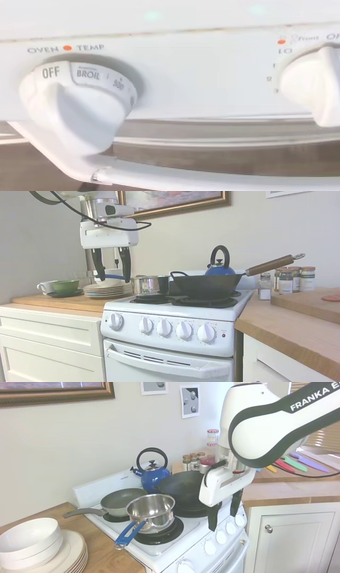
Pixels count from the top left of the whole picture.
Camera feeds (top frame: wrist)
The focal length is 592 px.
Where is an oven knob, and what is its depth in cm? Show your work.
Location: (78, 99)
Edges: (29, 74), (119, 126)
Apparent span = sqrt((119 - 29)^2 + (126 - 74)^2) = 104 px
True span: about 5.4 cm
Distance = focal length * true span / apparent span = 592 * 5.4 / 104 = 30.7 cm
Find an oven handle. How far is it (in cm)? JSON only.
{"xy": [292, 185], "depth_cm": 39.1}
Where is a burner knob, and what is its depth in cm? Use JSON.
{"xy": [330, 83], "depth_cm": 28.6}
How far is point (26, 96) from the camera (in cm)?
30.6
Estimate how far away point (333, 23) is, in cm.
28.0
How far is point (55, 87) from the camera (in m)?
0.292
